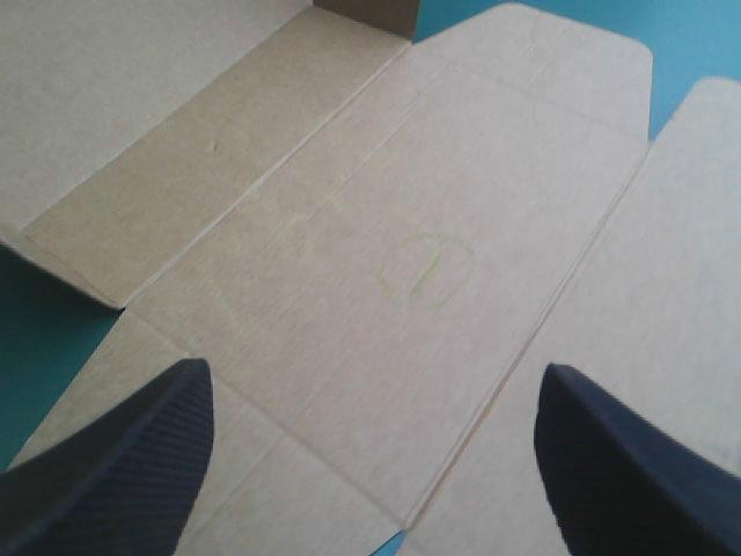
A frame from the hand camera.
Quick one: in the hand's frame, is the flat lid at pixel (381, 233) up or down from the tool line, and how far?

down: 1.4 inches

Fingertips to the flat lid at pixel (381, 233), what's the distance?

around 8.4 inches

